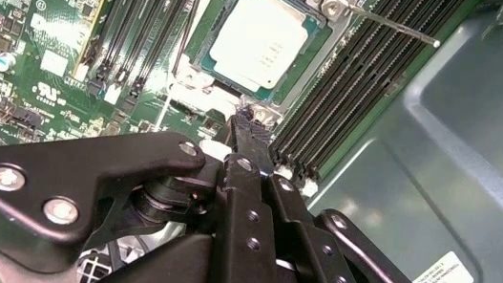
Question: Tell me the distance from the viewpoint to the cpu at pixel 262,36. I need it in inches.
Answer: Around 7.9 inches.

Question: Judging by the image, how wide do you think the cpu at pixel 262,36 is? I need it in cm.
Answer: About 4.3 centimetres across.

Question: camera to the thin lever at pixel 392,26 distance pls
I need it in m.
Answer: Roughly 0.158 metres from the viewpoint.

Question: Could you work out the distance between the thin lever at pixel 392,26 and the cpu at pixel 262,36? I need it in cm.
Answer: It's about 6.6 centimetres.

